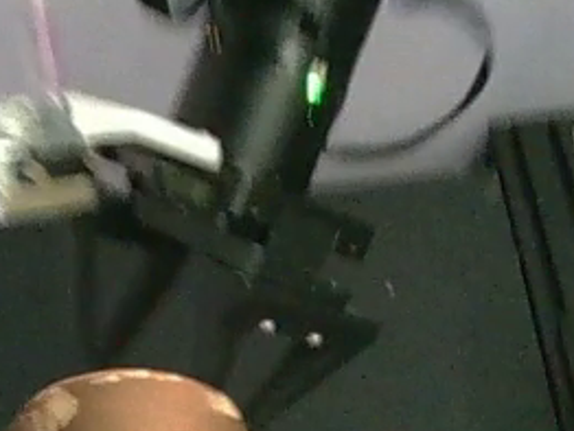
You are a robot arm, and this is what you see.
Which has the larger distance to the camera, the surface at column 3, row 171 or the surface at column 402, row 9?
the surface at column 402, row 9
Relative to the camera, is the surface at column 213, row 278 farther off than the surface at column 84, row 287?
no
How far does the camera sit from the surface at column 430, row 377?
57.4 centimeters
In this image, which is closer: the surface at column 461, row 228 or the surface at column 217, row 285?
the surface at column 217, row 285
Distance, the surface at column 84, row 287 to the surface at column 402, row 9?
40.8 centimeters
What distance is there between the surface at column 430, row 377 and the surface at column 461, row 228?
13.8 centimeters
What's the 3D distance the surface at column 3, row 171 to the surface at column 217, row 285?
7.2 centimeters
